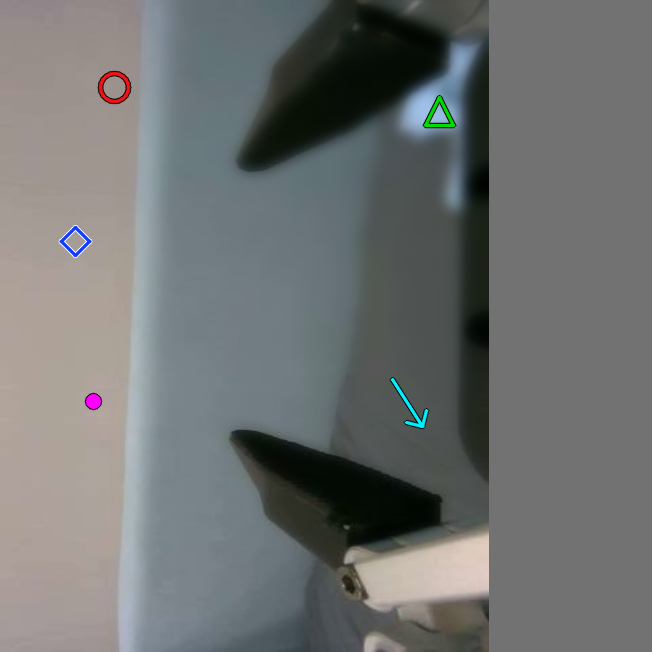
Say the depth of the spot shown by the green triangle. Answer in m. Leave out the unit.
0.481
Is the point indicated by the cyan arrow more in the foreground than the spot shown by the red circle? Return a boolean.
true
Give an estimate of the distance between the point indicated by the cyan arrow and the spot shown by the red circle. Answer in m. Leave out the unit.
0.836
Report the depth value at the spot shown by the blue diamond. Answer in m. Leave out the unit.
0.756
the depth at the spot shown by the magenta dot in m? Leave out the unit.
0.815
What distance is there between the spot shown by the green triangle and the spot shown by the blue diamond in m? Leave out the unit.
0.588
